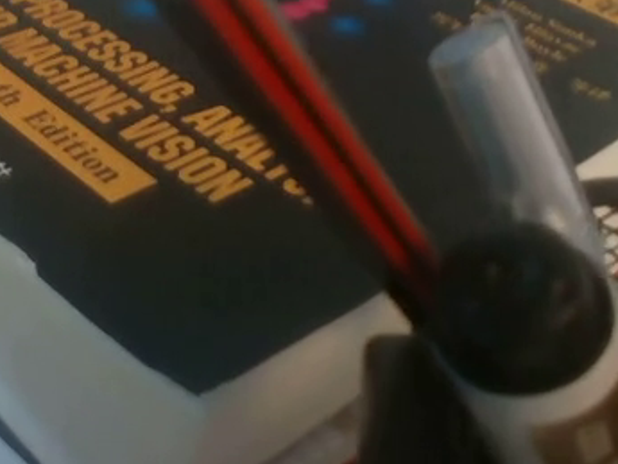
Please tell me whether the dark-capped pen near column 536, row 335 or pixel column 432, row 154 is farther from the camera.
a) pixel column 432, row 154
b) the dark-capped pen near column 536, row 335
a
